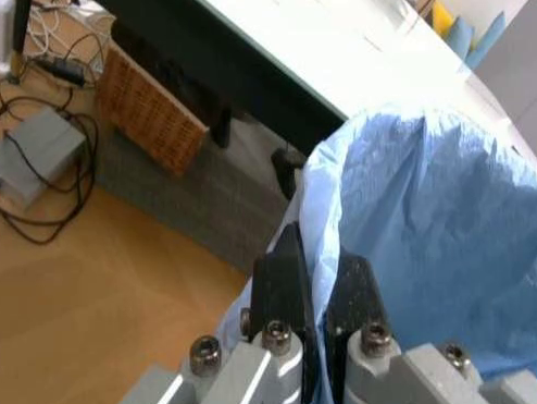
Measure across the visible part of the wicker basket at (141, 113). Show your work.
True span ≈ 16.5 cm
Edges: (125, 132), (164, 88)
Span in pixels = √((164 - 125)² + (132 - 88)²) = 59 px
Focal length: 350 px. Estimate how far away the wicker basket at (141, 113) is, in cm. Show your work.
Distance from the camera = focal length × true span / span in pixels = 350 × 16.5 / 59 = 97.9 cm
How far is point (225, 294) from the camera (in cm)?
110.4
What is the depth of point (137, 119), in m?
0.976
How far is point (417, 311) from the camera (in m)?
0.229
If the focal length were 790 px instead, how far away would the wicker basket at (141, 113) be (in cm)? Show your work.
Distance from the camera = focal length × true span / span in pixels = 790 × 16.5 / 59 = 220.9 cm
